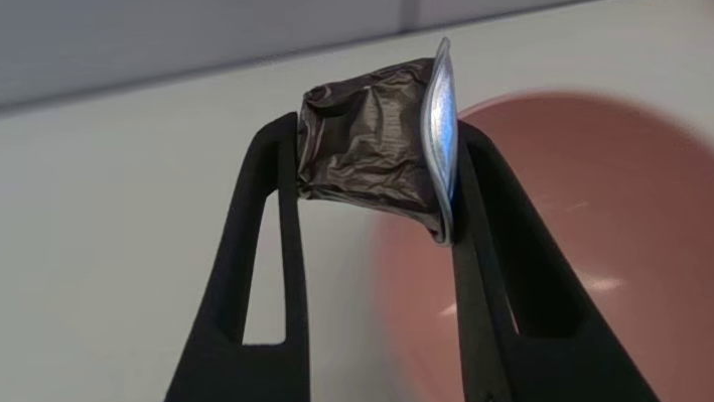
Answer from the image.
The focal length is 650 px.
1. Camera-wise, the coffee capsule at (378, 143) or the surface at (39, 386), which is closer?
the coffee capsule at (378, 143)
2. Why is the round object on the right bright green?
It isn't green; the round object on the right is pink.
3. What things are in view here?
Gripper fingers, a crumpled capsule, a pink round object, a white surface, a grey wall
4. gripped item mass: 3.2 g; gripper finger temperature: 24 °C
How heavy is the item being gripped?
The gripped item has a mass of 3.2 g.
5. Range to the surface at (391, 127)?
106 millimeters
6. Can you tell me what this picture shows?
A black two-fingered gripper holds a crumpled dark brown capsule with a silvery rim above a white surface, with a blurry pink round object behind it.
